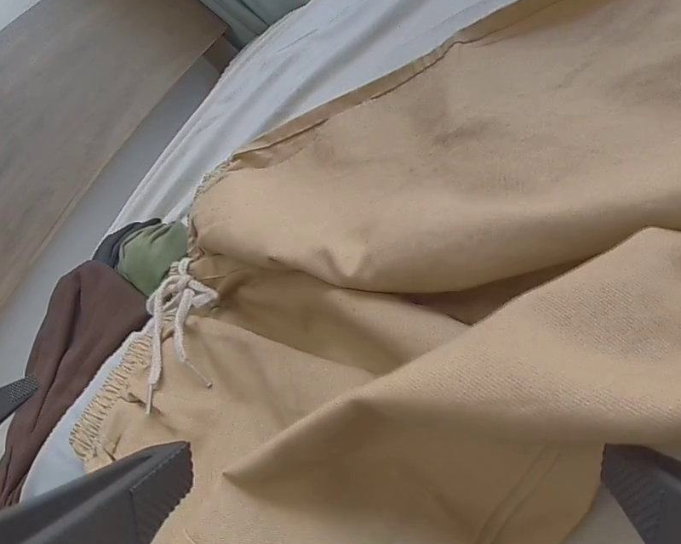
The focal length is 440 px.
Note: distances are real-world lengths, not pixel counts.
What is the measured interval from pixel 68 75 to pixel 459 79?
1.004m

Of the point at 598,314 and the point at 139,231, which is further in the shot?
the point at 139,231

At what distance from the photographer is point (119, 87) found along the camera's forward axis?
0.958m

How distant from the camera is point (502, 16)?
24.5cm

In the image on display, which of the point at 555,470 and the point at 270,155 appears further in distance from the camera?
the point at 270,155

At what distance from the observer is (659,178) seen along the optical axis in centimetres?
10.3

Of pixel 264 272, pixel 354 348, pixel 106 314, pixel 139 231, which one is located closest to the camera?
pixel 354 348

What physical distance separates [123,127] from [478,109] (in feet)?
3.180

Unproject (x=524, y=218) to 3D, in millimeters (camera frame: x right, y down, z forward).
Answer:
(56, -16, 127)

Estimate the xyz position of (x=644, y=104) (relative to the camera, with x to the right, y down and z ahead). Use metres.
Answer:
(0.118, -0.064, 0.140)

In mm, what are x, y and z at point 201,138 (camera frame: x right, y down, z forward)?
(-251, -232, 751)

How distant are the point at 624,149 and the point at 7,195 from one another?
99.2cm

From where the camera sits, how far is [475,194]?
0.539ft

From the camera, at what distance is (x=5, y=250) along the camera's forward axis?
74.2cm

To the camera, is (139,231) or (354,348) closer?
(354,348)

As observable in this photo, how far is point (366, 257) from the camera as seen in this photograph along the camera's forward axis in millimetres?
170

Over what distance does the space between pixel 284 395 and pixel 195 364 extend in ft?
0.331

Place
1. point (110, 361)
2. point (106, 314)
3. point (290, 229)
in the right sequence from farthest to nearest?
1. point (106, 314)
2. point (110, 361)
3. point (290, 229)

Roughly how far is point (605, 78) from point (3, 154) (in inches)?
39.90

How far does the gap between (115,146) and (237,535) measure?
3.260 ft

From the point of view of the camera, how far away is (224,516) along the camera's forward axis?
0.143 m

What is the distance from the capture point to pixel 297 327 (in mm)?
222

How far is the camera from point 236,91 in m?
0.850
